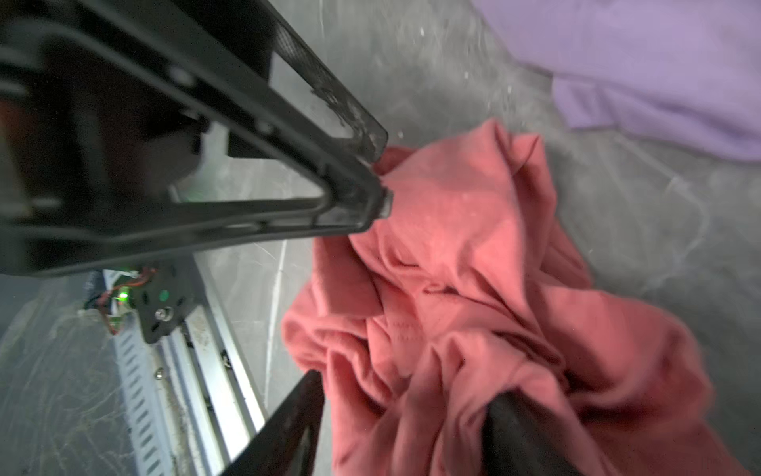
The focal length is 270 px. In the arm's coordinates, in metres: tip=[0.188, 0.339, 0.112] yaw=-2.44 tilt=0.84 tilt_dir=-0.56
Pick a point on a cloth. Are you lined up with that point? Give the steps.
Cloth: pixel (474, 288)
Spot straight below the gripper: (438, 354)
Error right in the image ≈ 0.030 m
Error up in the image ≈ 0.031 m
Image right, in the arm's axes = (cos(yaw), sin(yaw)) = (cos(-2.44), sin(-2.44)) = (-0.764, -0.645)
Image up, in the arm's axes = (-sin(yaw), cos(yaw)) = (0.645, -0.764)
Move = error right · image right + error up · image up = 0.030 · (-0.764, -0.645) + 0.031 · (0.645, -0.764) = (-0.003, -0.043) m
Goal = tip + move = (0.188, 0.339) + (-0.003, -0.043) = (0.185, 0.296) m
Length of the move = √((-0.003)² + (-0.043)²) = 0.043 m
Lined up (within 0.02 m)? 0.043 ≥ 0.02, so no
